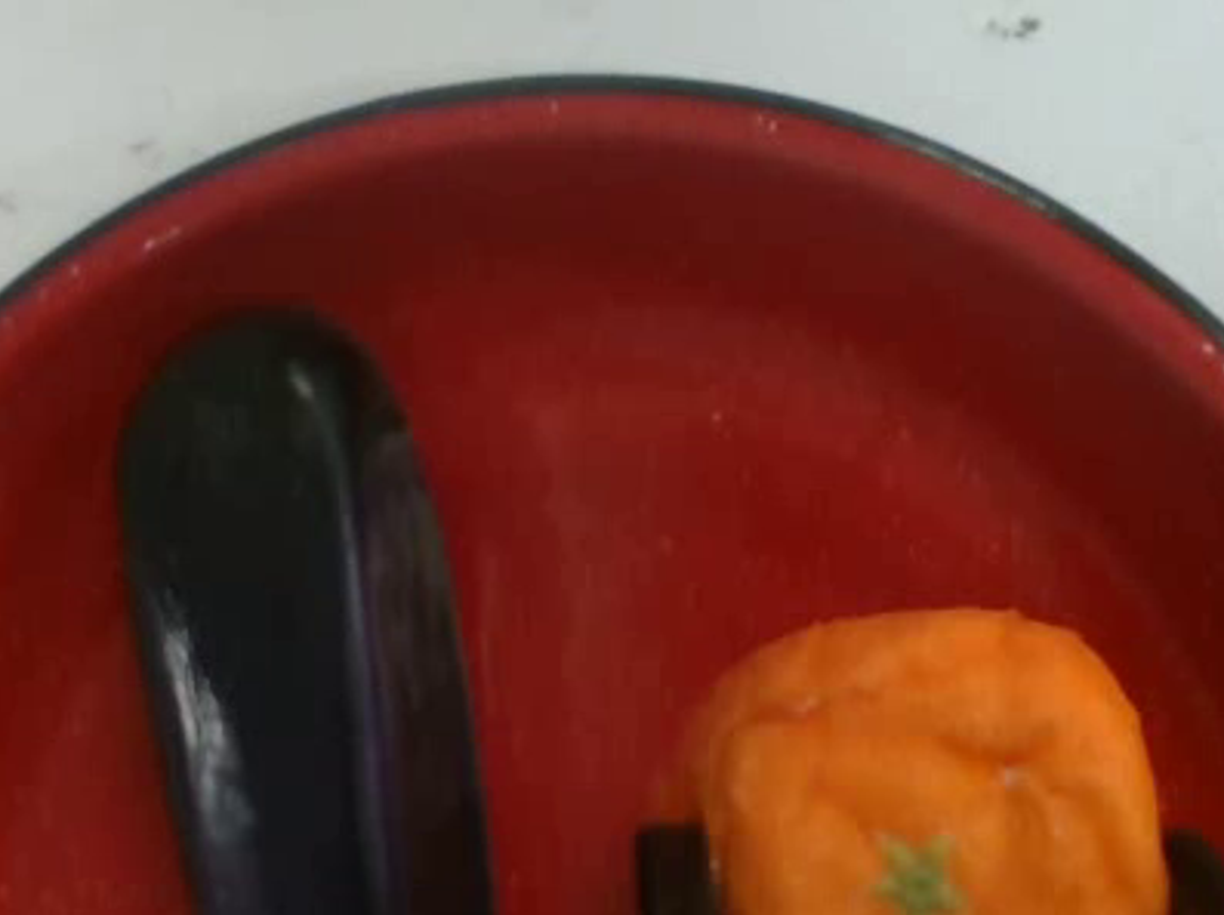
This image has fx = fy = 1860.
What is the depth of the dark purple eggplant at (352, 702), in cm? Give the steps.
Real size ≈ 4.1 cm
Opposite edges: (161, 741), (467, 680)
Apparent size = √((467 − 161)² + (741 − 680)²) = 312 px
Depth = focal length × real size ÷ apparent size = 1860 × 4.1 ÷ 312 = 24.4 cm
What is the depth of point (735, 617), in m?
0.265
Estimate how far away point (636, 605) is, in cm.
26.7
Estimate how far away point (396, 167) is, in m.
0.238
